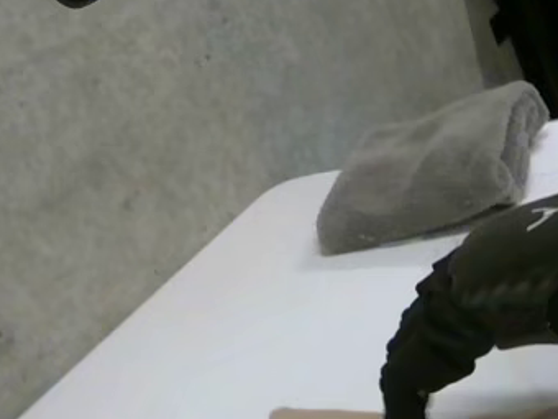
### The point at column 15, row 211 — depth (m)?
0.671

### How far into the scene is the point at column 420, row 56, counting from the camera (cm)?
135.4

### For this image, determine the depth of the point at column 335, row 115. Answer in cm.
109.2

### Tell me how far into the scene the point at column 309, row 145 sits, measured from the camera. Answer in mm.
1030

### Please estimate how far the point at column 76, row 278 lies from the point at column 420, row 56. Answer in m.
0.920

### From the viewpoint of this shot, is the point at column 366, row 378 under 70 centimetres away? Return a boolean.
True

